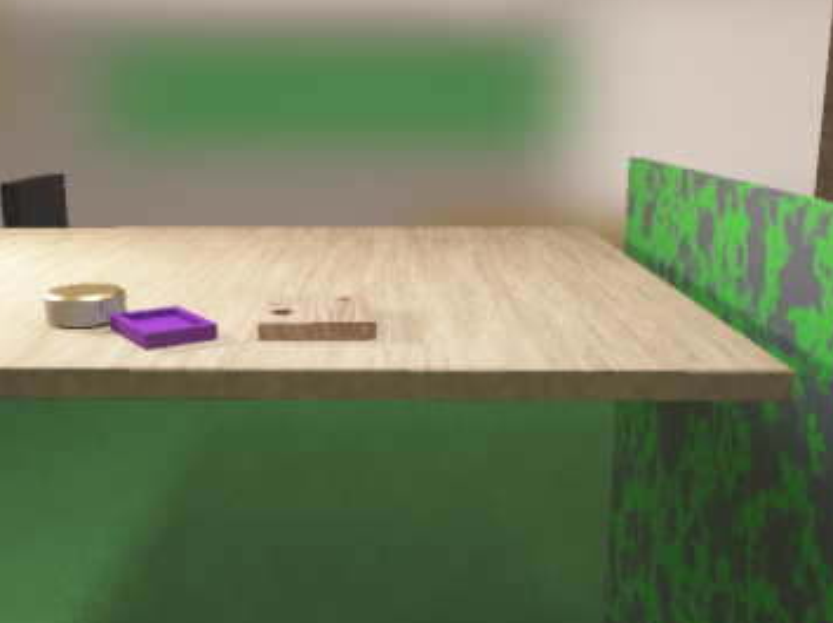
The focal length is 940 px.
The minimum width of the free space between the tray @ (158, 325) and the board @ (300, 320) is 4 cm.
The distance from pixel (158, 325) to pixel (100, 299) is 7 cm.
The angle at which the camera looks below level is 12 degrees.
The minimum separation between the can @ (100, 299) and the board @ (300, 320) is 15 cm.
